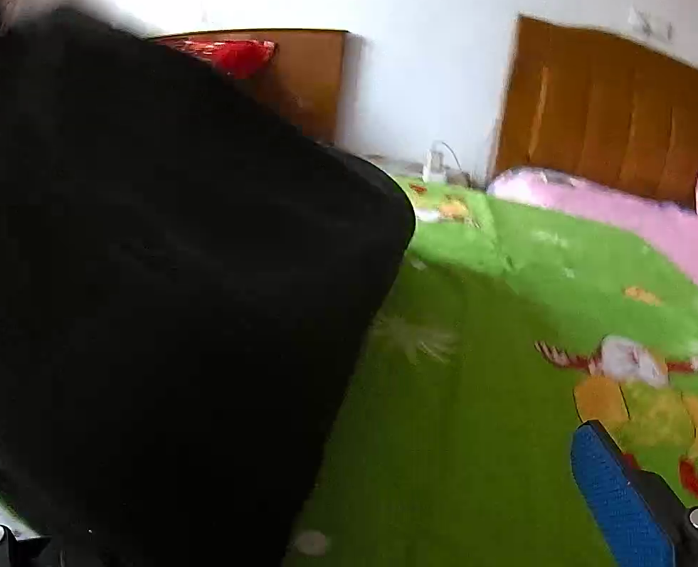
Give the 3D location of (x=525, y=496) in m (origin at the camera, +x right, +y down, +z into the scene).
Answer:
(0.065, 0.081, 0.141)

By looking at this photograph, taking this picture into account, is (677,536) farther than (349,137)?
No

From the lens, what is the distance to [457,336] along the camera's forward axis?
0.240m

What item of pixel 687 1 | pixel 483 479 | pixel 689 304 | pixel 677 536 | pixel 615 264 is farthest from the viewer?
pixel 687 1

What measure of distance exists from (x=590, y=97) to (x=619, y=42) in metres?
0.288

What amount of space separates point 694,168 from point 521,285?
1.597 meters

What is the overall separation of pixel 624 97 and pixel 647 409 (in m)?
1.564

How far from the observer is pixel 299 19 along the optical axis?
152.3cm

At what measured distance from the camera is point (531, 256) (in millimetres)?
373

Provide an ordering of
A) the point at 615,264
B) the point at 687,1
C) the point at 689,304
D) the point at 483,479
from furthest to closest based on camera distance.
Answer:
the point at 687,1 → the point at 615,264 → the point at 689,304 → the point at 483,479

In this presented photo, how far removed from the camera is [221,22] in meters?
1.570

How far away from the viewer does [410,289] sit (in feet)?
0.946

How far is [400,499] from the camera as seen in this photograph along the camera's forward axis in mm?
141

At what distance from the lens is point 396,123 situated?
1.640 metres

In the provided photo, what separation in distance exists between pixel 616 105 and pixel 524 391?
156.6cm

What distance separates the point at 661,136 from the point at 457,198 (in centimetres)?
134.4

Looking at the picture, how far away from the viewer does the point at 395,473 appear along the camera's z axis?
0.499 feet

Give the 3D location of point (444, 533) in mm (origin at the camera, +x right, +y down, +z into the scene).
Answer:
(30, 84, 128)

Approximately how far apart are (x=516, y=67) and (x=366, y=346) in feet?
4.979

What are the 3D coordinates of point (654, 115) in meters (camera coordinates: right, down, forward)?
(1.112, -0.660, 1.257)

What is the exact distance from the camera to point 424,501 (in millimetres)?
140

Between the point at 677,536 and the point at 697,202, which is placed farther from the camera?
the point at 697,202

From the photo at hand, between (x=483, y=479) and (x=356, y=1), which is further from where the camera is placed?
(x=356, y=1)
